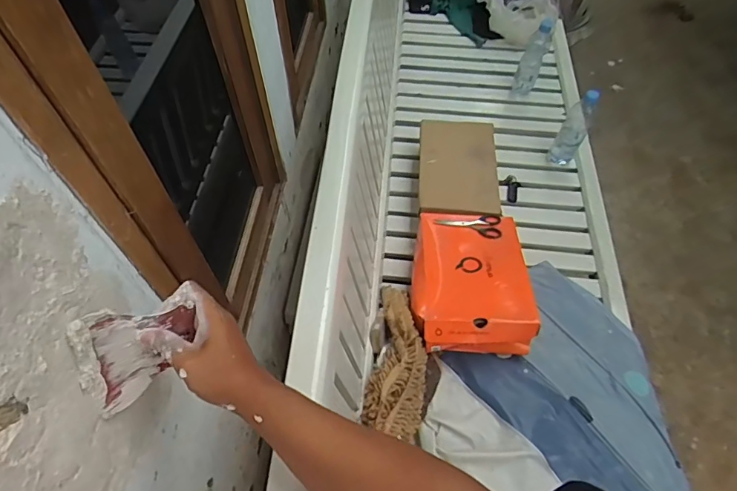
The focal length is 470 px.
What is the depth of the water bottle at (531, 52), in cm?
144.4
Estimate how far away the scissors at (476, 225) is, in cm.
108.9
